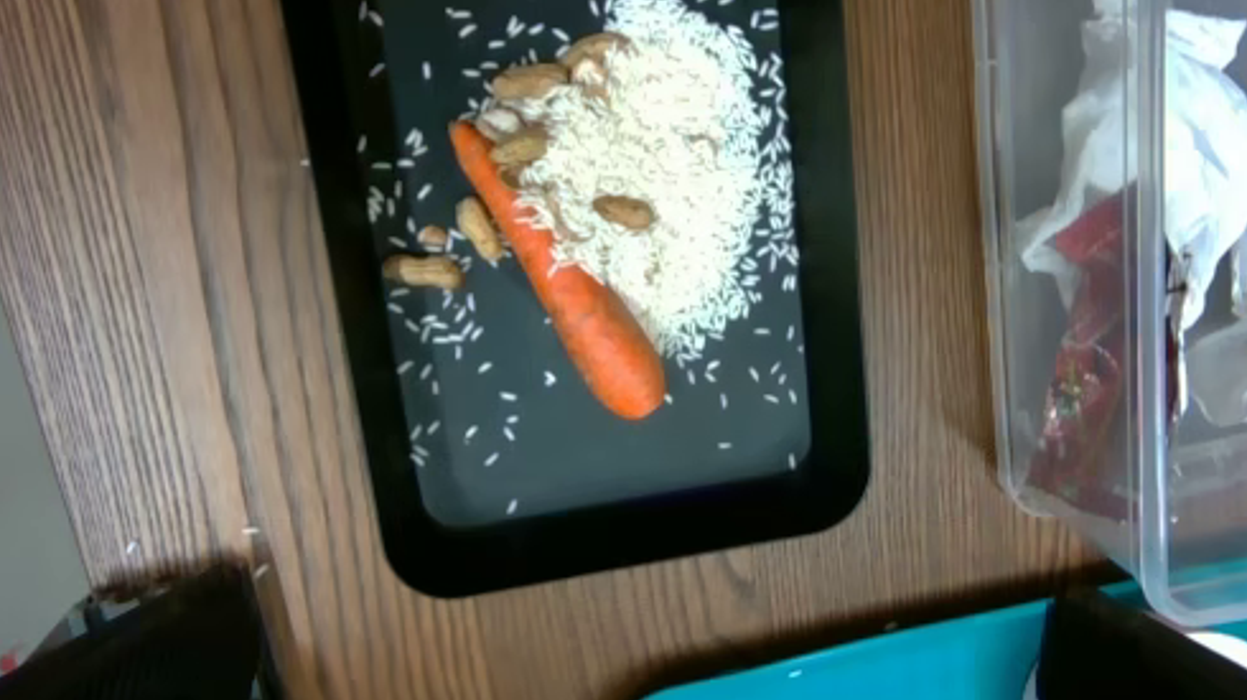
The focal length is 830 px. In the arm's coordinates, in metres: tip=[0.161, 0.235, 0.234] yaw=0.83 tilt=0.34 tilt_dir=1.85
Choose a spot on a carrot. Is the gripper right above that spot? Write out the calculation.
Carrot: at (612, 352)
Where the gripper would land: (541, 313)
Gap right in the picture ≈ 0.026 m
Gap up in the picture ≈ -0.012 m
Picture right, in the arm's axes = (cos(yaw), sin(yaw)) = (cos(0.83), sin(0.83)) = (0.675, 0.738)
Picture up, in the arm's axes = (-sin(yaw), cos(yaw)) = (-0.738, 0.675)
Move = gap right × picture right + gap up × picture up = 0.026 × (0.675, 0.738) + (-0.012) × (-0.738, 0.675) = (0.026, 0.011) m
New position = tip + move = (0.161, 0.235) + (0.026, 0.011) = (0.187, 0.246) m
Distance to move = √(0.026² + 0.011²) = 0.028 m
Lined up (within 0.02 m)? 0.028 ≥ 0.02, so no
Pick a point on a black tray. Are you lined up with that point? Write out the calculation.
Black tray: at (736, 472)
Where the gripper would land: (541, 313)
Gap right in the picture ≈ 0.082 m
Gap up in the picture ≈ -0.071 m
Picture right, in the arm's axes = (cos(yaw), sin(yaw)) = (cos(0.83), sin(0.83)) = (0.675, 0.738)
Picture up, in the arm's axes = (-sin(yaw), cos(yaw)) = (-0.738, 0.675)
Move = gap right × picture right + gap up × picture up = 0.082 × (0.675, 0.738) + (-0.071) × (-0.738, 0.675) = (0.108, 0.013) m
New position = tip + move = (0.161, 0.235) + (0.108, 0.013) = (0.269, 0.248) m
Distance to move = √(0.108² + 0.013²) = 0.109 m
Lined up (within 0.02 m)? 0.109 ≥ 0.02, so no
